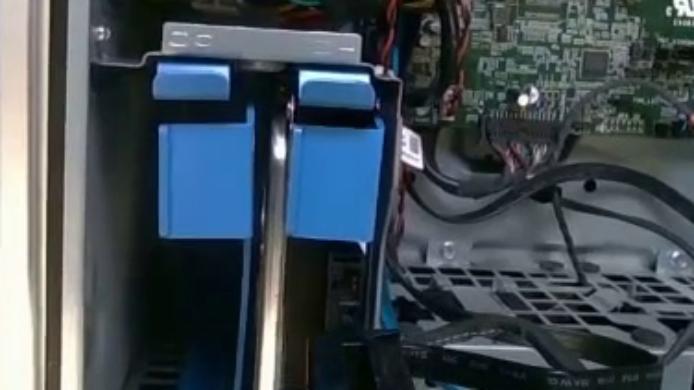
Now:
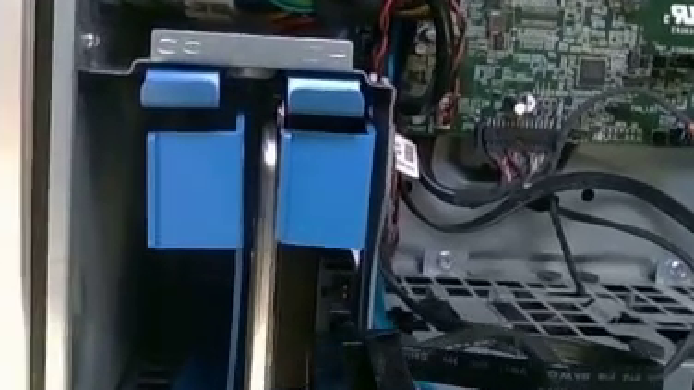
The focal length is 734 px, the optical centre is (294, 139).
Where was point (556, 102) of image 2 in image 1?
[559, 94]
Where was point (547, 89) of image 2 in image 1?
[550, 81]
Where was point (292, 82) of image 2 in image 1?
[303, 75]
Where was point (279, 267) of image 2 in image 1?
[289, 258]
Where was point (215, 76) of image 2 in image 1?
[225, 69]
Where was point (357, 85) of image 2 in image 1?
[366, 79]
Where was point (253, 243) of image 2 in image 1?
[263, 234]
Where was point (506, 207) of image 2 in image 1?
[509, 199]
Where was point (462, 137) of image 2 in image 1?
[465, 129]
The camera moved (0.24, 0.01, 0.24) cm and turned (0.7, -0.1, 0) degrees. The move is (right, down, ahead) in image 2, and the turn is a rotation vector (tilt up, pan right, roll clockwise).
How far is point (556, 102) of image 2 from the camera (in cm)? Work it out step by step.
Match in image 1: (559, 94)
Lens distortion: small
Corrected for the turn = (559, 94) rotated by (-0.7, 0.1, 0) degrees = (560, 103)
Shift in x = 560 - 556 = 4 px, too small to triangulate
Depth: about 30.5 cm
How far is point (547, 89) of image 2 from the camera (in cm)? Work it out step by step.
Match in image 1: (550, 81)
Lens distortion: small
Corrected for the turn = (550, 81) rotated by (-0.7, 0.1, 0) degrees = (551, 90)
Shift in x = 551 - 547 = 4 px, too small to triangulate
Depth: about 30.4 cm
